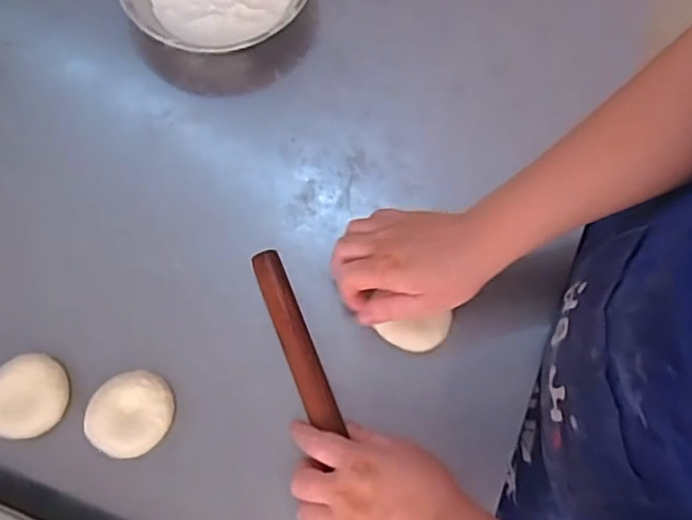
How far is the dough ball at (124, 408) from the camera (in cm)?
54.3
